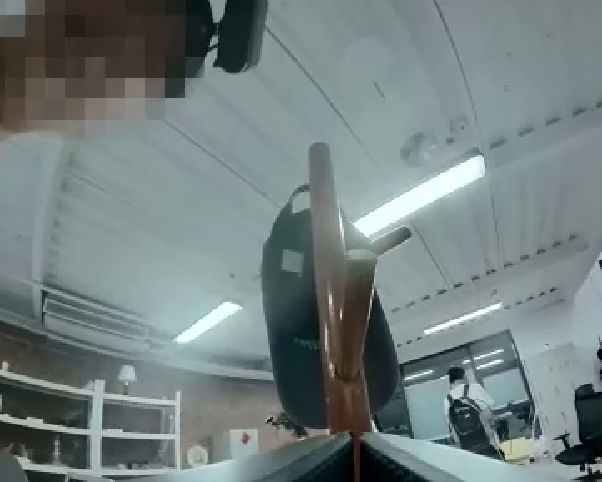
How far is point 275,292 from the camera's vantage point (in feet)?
0.895

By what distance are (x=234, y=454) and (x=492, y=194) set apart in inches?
178.14

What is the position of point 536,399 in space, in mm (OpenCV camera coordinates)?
(3743, 2359, 2370)

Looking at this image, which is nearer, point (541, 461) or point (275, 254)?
point (275, 254)

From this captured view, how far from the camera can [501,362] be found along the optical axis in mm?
3423

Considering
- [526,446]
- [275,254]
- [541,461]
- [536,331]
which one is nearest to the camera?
[275,254]

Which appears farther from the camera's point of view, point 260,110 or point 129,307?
point 129,307

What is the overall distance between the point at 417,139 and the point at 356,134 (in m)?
0.488

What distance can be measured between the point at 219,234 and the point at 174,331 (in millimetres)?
2270

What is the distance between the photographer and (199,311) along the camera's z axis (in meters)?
3.125

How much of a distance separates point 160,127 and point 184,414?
3.879 meters

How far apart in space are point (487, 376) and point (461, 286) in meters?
2.445

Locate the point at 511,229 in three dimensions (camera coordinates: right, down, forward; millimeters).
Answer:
(2110, -245, 2080)

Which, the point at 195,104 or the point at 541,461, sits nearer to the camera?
the point at 195,104

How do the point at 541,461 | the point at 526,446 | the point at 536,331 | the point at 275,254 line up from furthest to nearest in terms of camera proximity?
the point at 536,331 → the point at 541,461 → the point at 526,446 → the point at 275,254

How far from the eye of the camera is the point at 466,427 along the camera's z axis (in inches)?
48.89

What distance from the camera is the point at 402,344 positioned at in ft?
15.346

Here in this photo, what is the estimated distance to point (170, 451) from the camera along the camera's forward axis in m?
2.588

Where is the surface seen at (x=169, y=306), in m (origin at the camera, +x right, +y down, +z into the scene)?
(-1.647, 0.720, 2.979)

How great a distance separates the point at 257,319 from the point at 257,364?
68.77 inches

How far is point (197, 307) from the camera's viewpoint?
3.048 metres

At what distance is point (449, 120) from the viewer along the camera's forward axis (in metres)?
1.405

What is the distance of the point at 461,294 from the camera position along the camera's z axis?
2.936 metres
